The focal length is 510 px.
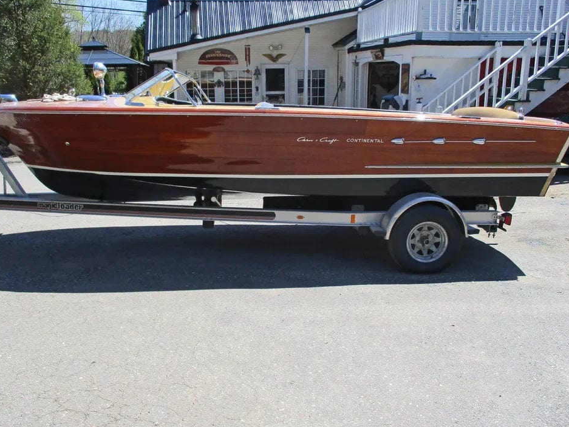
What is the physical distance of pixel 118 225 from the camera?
678cm

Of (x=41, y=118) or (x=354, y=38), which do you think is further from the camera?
(x=354, y=38)

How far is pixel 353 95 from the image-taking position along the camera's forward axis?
15.2m

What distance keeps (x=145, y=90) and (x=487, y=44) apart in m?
8.34

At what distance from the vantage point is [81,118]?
4.75 metres

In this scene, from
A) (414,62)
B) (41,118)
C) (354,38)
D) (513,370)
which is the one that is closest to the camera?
(513,370)

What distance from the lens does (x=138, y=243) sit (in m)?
6.02

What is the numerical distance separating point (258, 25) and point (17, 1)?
7701 millimetres

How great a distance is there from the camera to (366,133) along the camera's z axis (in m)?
4.86

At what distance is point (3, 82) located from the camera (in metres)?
12.4

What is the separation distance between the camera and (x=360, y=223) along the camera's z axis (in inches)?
205

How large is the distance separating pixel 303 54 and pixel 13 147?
466 inches

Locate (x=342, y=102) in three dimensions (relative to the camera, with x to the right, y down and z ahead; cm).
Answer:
(186, -359, 1637)

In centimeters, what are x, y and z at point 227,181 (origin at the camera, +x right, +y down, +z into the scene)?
(-58, -33, 512)

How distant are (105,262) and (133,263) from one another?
0.32 meters

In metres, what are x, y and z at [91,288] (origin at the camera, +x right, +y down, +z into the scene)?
(-1.79, 0.70, 4.65)

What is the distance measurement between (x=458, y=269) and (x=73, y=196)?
4.19 meters

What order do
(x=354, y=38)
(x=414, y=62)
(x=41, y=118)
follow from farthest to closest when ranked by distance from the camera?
(x=354, y=38) > (x=414, y=62) > (x=41, y=118)

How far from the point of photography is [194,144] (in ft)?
15.9

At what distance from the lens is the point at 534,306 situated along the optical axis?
4.41 meters

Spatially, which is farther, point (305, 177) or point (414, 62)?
point (414, 62)

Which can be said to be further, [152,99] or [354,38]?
[354,38]

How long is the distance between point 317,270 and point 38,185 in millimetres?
6196
